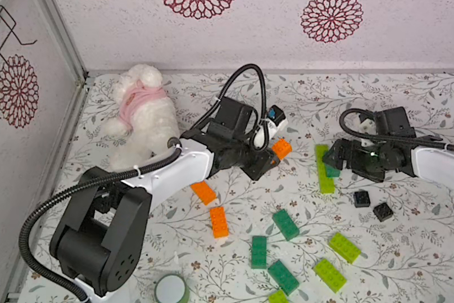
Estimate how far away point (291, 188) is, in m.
0.997
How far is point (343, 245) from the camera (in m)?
0.889
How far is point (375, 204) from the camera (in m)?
0.964
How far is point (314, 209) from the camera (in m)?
0.960
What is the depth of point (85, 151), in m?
1.069
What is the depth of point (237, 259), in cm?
88.6
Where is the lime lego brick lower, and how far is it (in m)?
(332, 276), 0.846 m
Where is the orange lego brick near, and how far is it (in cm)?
(221, 229), 91.5 cm
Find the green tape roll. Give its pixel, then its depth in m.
(171, 290), 0.804 m
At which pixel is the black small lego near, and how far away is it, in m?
(383, 212), 0.941 m
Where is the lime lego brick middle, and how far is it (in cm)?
(341, 245), 89.1 cm
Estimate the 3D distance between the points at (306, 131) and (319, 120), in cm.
5.9
